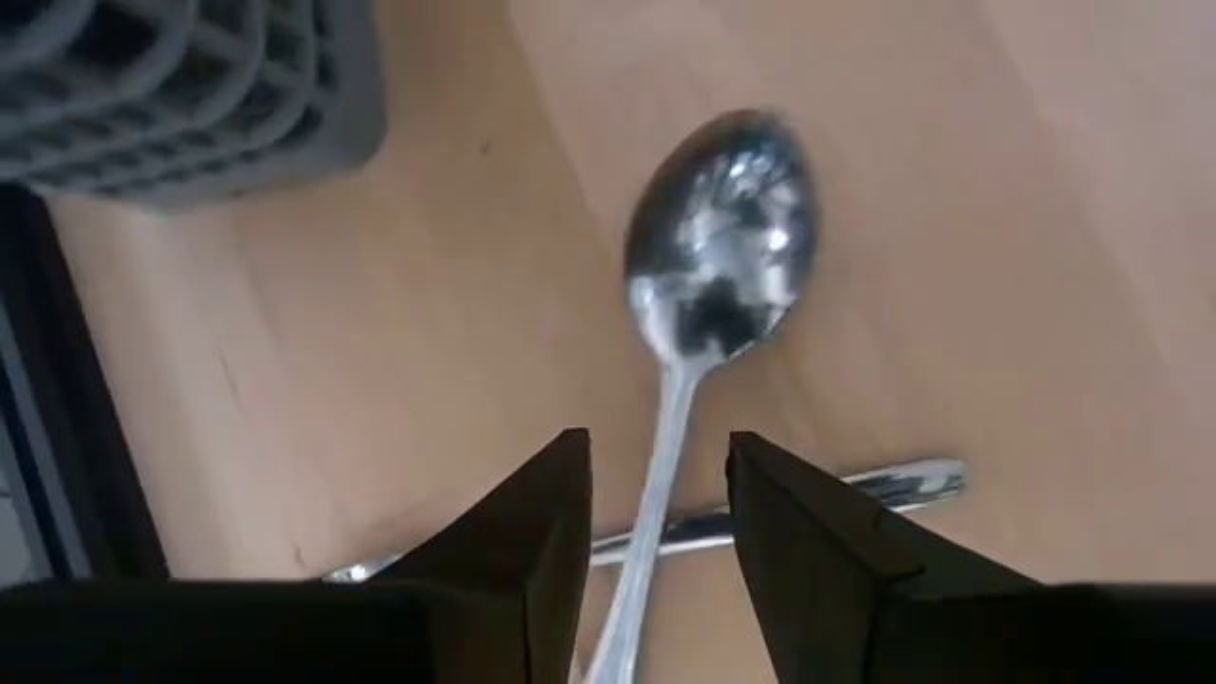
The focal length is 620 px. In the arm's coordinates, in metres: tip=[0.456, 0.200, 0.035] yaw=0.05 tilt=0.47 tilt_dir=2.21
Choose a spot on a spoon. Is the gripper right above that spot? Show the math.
Spoon: at (719, 240)
Going straight down, the gripper lands at: (696, 436)
Error right in the image ≈ 0.007 m
Error up in the image ≈ 0.043 m
Image right, in the arm's axes = (cos(yaw), sin(yaw)) = (cos(0.05), sin(0.05)) = (0.999, 0.050)
Image up, in the arm's axes = (-sin(yaw), cos(yaw)) = (-0.050, 0.999)
Move = error right * image right + error up * image up = 0.007 * (0.999, 0.050) + 0.043 * (-0.050, 0.999) = (0.005, 0.043) m
New position = tip + move = (0.456, 0.200) + (0.005, 0.043) = (0.461, 0.243) m
Length of the move = sqrt(0.005^2 + 0.043^2) = 0.043 m
Lined up (within 0.02 m)? 0.043 >= 0.02, so no
